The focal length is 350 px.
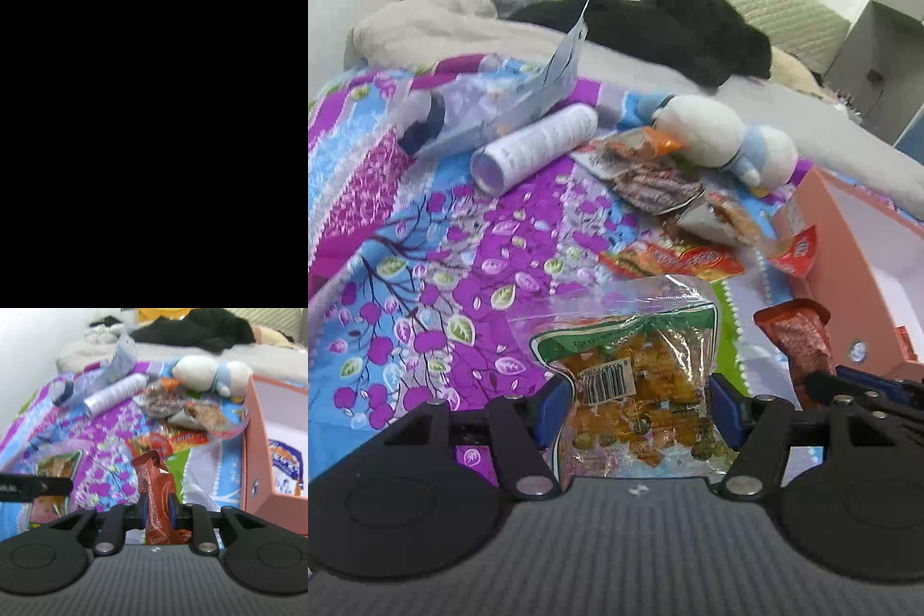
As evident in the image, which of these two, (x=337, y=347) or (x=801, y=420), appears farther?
(x=337, y=347)

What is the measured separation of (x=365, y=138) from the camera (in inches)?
13.64

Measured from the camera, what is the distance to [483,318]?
0.27m

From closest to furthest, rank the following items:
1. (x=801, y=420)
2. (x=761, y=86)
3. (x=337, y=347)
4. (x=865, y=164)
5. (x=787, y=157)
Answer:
(x=801, y=420), (x=337, y=347), (x=787, y=157), (x=865, y=164), (x=761, y=86)

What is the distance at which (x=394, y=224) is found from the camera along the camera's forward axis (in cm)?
25.4

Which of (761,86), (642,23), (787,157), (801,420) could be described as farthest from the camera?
(761,86)

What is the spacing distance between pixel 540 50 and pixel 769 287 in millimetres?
560

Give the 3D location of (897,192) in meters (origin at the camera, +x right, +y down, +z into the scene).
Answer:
(0.758, -0.313, 0.701)

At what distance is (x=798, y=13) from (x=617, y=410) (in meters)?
2.12

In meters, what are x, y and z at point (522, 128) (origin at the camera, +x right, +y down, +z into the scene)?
(-0.112, -0.207, 0.367)

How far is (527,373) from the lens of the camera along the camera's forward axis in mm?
257

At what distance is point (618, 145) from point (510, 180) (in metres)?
0.15

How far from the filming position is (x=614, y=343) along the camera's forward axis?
0.15 metres

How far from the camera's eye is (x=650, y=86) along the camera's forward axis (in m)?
0.55

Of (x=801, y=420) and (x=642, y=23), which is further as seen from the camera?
(x=642, y=23)

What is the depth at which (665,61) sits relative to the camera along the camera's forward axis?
619 millimetres

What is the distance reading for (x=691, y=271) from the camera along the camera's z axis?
363mm

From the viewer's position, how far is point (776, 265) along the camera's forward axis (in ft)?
1.17

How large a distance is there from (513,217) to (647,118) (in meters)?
0.28

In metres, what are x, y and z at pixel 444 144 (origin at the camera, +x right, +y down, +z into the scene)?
(-0.187, -0.172, 0.319)

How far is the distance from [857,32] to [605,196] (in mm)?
2147

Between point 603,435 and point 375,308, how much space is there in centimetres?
21.9

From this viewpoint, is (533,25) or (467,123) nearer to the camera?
(467,123)
